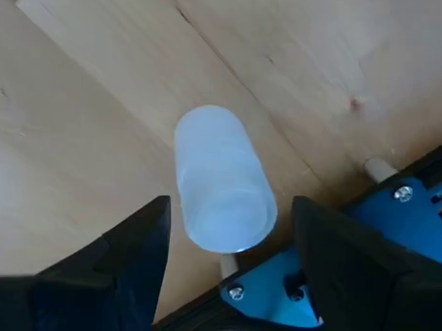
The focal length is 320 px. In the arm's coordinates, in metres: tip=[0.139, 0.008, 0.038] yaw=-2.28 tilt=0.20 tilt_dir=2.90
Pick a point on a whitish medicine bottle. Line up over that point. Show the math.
Whitish medicine bottle: at (219, 167)
Spot straight below the gripper: (234, 209)
Offset right in the image ≈ -0.004 m
Offset up in the image ≈ 0.012 m
Image right, in the arm's axes = (cos(yaw), sin(yaw)) = (cos(-2.28), sin(-2.28)) = (-0.651, -0.759)
Image up, in the arm's axes = (-sin(yaw), cos(yaw)) = (0.759, -0.651)
Move = offset right * image right + offset up * image up = -0.004 * (-0.651, -0.759) + 0.012 * (0.759, -0.651) = (0.012, -0.005) m
Goal = tip + move = (0.139, 0.008) + (0.012, -0.005) = (0.151, 0.003) m
Length of the move = sqrt(0.012^2 + (-0.005)^2) = 0.013 m
Lined up already (within 0.02 m)? 0.013 < 0.02, so yes
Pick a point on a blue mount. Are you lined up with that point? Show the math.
Blue mount: at (436, 224)
Spot straight below the gripper: (234, 209)
Offset right in the image ≈ 0.118 m
Offset up in the image ≈ -0.045 m
Image right, in the arm's axes = (cos(yaw), sin(yaw)) = (cos(-2.28), sin(-2.28)) = (-0.651, -0.759)
Image up, in the arm's axes = (-sin(yaw), cos(yaw)) = (0.759, -0.651)
Move = offset right * image right + offset up * image up = 0.118 * (-0.651, -0.759) + (-0.045) * (0.759, -0.651) = (-0.111, -0.060) m
Goal = tip + move = (0.139, 0.008) + (-0.111, -0.060) = (0.028, -0.052) m
Length of the move = sqrt((-0.111)^2 + (-0.060)^2) = 0.126 m
Lined up (within 0.02 m)? 0.126 >= 0.02, so no
